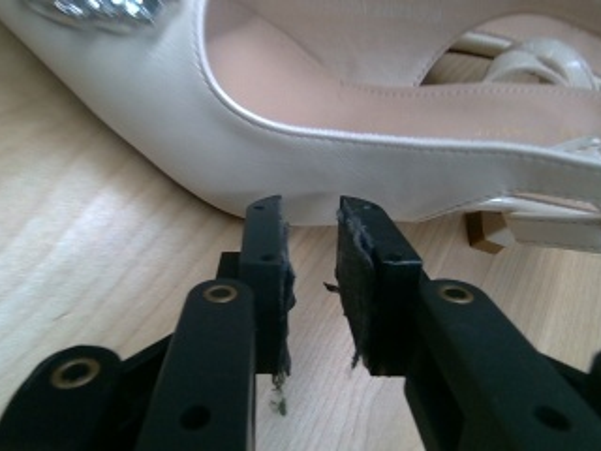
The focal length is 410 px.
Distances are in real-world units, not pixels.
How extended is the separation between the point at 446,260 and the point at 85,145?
0.447 ft

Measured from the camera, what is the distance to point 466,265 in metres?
0.171

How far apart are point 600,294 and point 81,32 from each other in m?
0.243

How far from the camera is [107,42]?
9.5 centimetres

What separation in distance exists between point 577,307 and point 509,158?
15.0cm

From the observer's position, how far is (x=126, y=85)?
0.099 metres

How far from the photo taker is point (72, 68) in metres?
0.101

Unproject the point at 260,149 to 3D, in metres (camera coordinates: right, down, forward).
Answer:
(-0.010, -0.018, 0.094)

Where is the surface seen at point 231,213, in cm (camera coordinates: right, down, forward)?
(-2.1, -0.4, 12.4)

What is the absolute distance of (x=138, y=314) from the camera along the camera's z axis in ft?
0.344

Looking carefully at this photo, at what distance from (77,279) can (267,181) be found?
55mm

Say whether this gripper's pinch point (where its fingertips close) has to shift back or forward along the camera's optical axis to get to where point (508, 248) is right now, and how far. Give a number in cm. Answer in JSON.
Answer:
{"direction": "forward", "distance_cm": 7.5}

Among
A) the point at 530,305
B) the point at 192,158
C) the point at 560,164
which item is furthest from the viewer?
the point at 530,305

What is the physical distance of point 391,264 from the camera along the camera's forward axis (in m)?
0.069

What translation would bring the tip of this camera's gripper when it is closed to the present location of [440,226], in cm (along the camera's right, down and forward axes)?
(5.6, -0.2, 6.0)

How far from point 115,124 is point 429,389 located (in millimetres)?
100

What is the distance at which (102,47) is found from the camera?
96mm

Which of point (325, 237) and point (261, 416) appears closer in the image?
point (261, 416)

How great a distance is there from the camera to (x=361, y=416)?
0.126m

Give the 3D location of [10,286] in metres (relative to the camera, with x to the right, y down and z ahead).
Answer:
(-0.070, 0.015, 0.093)

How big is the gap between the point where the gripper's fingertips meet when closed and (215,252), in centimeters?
3.0

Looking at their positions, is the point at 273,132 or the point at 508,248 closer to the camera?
the point at 273,132

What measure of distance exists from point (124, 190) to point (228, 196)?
0.032m

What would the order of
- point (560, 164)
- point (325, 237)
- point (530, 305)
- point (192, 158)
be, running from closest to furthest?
point (560, 164)
point (192, 158)
point (325, 237)
point (530, 305)

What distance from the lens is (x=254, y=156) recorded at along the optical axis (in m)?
0.096

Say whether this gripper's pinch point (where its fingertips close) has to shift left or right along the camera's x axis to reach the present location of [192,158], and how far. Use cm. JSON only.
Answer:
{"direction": "left", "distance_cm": 3.0}
